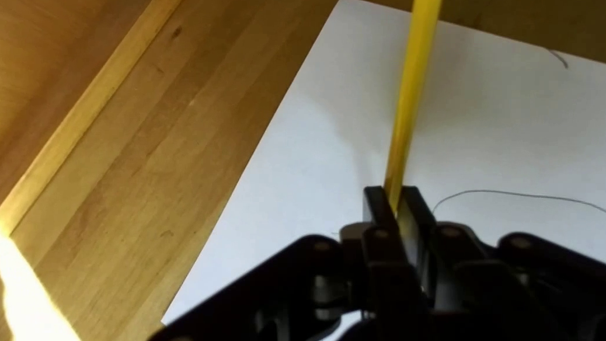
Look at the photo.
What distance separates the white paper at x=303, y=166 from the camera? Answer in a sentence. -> It's 238 millimetres away.
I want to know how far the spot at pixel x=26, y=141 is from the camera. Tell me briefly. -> 309 millimetres from the camera.
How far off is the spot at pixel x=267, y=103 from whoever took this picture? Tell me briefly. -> 259 millimetres.
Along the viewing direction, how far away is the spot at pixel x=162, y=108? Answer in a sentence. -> The depth is 293 millimetres.
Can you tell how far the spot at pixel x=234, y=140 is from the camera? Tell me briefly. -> 262 millimetres.
